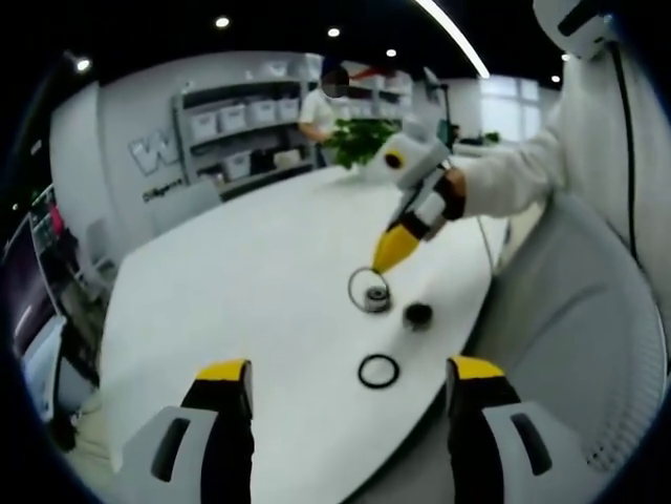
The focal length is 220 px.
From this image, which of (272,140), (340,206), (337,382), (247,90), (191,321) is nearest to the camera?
(337,382)

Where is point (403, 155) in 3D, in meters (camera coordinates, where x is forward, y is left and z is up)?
(0.235, -0.069, 0.119)

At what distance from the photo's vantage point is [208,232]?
27.72 inches

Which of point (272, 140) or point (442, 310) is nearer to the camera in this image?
point (442, 310)

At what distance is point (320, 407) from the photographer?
0.196m

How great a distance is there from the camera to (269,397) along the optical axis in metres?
0.208

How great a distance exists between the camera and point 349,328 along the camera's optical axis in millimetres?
290

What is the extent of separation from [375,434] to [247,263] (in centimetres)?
42.7

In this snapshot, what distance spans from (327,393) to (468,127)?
5538mm

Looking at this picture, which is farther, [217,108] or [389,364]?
[217,108]

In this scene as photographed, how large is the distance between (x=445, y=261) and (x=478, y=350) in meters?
0.190

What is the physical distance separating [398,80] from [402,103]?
0.553 meters

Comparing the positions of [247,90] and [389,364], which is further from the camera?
[247,90]

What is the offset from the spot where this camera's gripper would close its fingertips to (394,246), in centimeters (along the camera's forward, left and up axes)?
(9.2, -4.4, 7.0)

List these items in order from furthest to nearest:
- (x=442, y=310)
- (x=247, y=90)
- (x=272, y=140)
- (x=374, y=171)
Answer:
(x=272, y=140)
(x=247, y=90)
(x=374, y=171)
(x=442, y=310)

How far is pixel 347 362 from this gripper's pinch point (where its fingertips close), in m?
0.144

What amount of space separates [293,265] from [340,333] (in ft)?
0.673

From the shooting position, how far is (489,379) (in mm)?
73

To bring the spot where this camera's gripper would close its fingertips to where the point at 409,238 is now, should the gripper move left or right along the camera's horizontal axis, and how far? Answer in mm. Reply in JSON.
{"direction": "right", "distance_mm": 59}

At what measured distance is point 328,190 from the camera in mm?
911

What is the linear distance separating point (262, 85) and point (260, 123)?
0.536 m

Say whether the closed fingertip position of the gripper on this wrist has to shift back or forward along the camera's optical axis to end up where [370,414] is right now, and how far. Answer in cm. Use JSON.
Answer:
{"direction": "forward", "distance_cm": 7.0}

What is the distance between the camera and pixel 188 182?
1.993m

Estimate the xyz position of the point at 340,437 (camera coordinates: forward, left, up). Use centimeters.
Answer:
(16.6, 0.4, -17.5)

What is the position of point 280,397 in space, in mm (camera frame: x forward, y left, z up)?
(209, 72, -157)

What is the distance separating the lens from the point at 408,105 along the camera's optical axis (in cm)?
370.5

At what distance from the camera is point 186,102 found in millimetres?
1433
